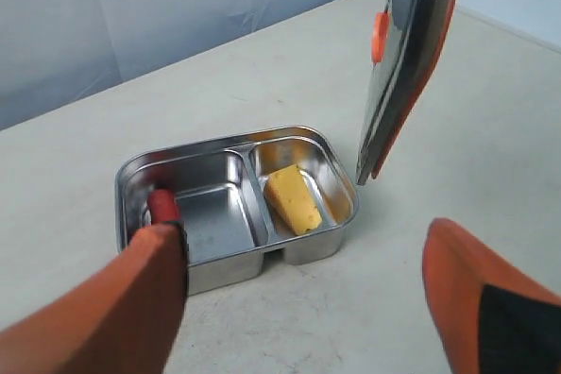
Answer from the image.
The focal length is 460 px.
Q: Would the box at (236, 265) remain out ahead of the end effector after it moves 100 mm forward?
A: yep
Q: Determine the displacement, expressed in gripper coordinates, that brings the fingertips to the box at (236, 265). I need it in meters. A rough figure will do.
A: 0.06 m to the left, 0.18 m down, 0.24 m forward
